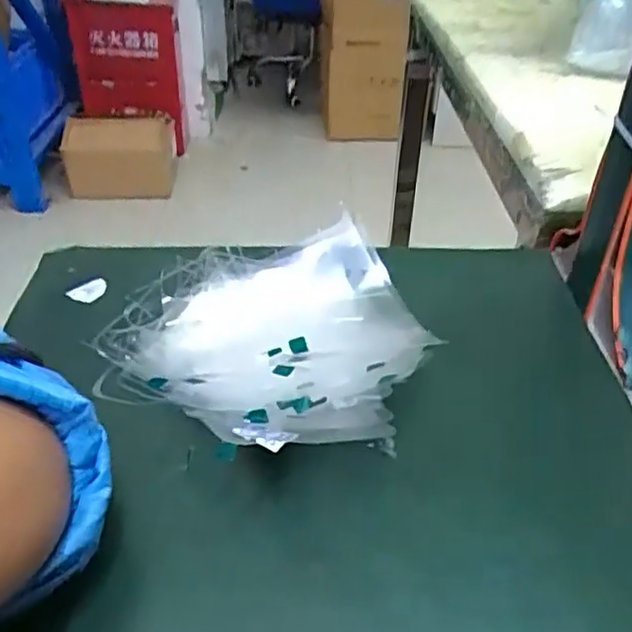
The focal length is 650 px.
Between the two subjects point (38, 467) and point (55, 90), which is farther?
point (55, 90)

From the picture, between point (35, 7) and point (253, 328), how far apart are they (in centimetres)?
183.9

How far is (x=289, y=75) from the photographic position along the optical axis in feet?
7.874

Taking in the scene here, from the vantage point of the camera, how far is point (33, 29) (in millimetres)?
1845

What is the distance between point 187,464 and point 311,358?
0.270 feet

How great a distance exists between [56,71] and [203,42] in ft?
1.533

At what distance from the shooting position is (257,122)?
266.8 centimetres

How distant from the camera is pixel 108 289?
1.407 ft

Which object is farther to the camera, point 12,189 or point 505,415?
point 12,189

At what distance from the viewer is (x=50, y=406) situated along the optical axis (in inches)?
9.11

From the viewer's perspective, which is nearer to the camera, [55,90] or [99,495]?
[99,495]

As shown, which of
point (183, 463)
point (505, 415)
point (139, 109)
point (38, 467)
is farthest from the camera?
point (139, 109)

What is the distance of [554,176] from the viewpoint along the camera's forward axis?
468 mm

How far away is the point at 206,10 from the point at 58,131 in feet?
1.947

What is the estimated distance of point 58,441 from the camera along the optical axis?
23.7cm

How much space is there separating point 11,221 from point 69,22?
2.160 ft

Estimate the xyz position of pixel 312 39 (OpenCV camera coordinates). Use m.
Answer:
(-0.010, -0.803, 1.886)

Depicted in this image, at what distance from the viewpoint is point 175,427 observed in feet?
1.056

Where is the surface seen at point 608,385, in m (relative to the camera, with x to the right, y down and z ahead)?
(0.166, 0.039, 0.369)

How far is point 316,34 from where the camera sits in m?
1.866

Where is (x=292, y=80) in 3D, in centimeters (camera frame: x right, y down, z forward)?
(-8.8, -86.2, 238.2)

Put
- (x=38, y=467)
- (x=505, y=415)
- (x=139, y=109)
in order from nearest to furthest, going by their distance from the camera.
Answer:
1. (x=38, y=467)
2. (x=505, y=415)
3. (x=139, y=109)
